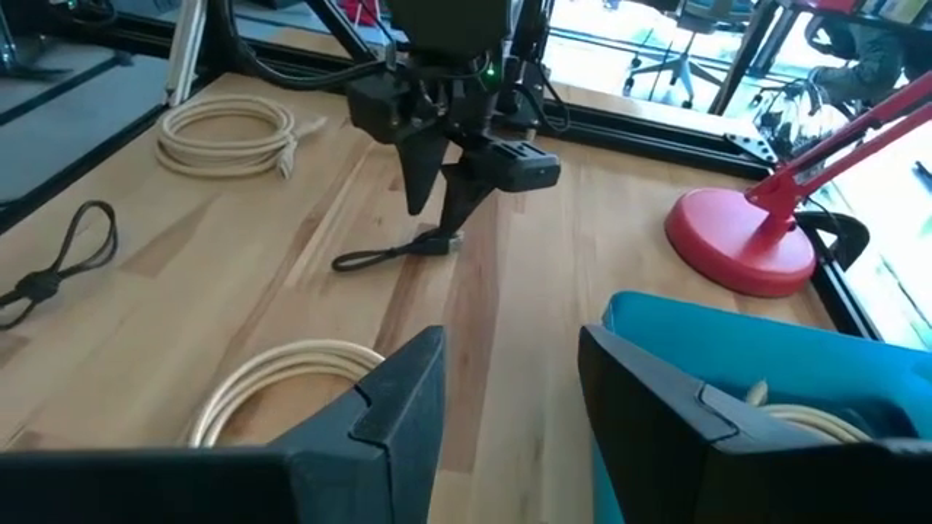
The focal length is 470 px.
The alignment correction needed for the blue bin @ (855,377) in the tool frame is 28.0cm right and 15.3cm down.
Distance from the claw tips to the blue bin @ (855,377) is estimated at 38.2cm.
